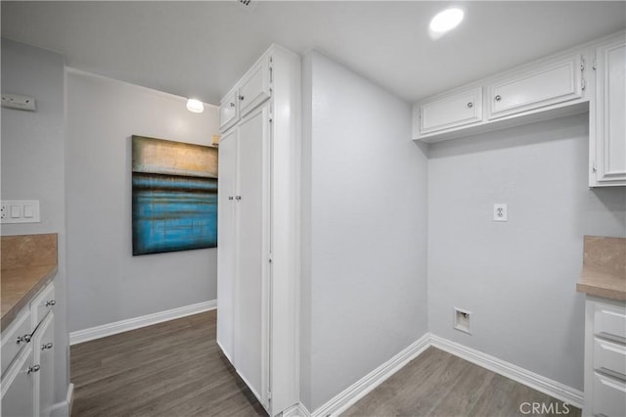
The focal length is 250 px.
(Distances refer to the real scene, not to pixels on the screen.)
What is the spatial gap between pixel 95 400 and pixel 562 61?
12.3ft

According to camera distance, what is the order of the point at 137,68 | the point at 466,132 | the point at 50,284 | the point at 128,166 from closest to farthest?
1. the point at 50,284
2. the point at 137,68
3. the point at 466,132
4. the point at 128,166

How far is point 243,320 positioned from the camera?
5.90 ft

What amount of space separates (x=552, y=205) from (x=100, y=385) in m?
3.53

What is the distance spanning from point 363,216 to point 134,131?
8.59 ft

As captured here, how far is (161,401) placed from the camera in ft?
5.50

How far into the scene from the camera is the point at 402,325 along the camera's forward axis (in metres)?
2.13

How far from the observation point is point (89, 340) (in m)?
2.43

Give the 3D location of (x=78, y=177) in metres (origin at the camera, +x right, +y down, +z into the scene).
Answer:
(-2.27, -0.30, 2.41)

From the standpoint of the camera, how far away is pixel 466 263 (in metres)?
2.18

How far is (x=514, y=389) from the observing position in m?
1.80

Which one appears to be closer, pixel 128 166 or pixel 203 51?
pixel 203 51

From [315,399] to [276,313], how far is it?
1.89 ft

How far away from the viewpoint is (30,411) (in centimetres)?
104

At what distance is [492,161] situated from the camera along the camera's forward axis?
204 cm

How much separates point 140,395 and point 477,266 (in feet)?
9.05

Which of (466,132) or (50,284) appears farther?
(466,132)

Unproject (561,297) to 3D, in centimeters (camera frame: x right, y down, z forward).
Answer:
(175, 62, 174)

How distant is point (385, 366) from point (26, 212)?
257cm

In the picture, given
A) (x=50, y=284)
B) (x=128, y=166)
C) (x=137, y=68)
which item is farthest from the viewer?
(x=128, y=166)

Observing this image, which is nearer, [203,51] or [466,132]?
[203,51]

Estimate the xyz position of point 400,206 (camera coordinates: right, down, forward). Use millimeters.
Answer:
(743, -21, 2105)

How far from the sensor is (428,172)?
2.43m
